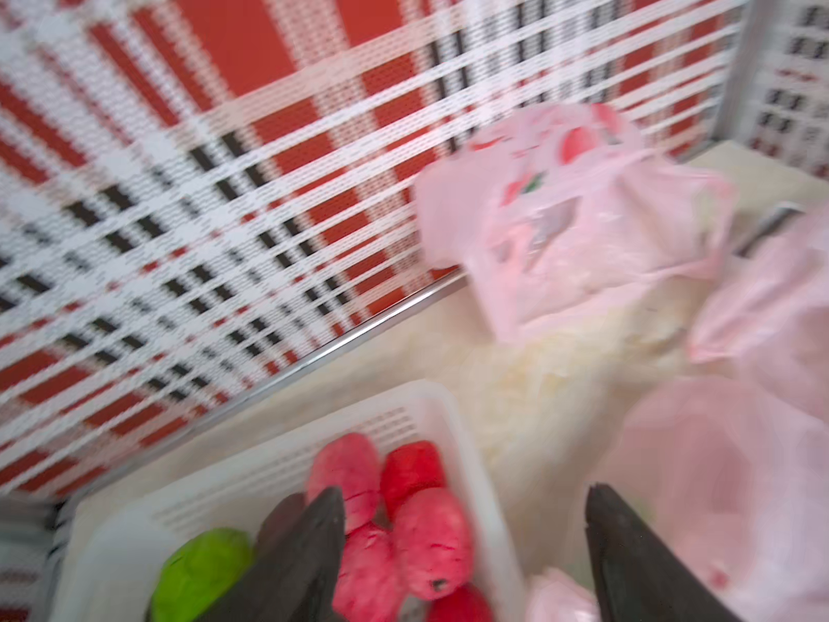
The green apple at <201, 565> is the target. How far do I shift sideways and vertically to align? 19.6cm to the left and 19.4cm down in the gripper's own frame.
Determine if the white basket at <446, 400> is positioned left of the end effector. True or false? True.
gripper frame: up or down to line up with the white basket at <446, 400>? In gripper coordinates, pointing straight at the white basket at <446, 400> requires the gripper to move down.
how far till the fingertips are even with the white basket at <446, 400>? Around 18.6cm forward.
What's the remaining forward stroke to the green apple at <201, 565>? 9.0cm from the fingertips.
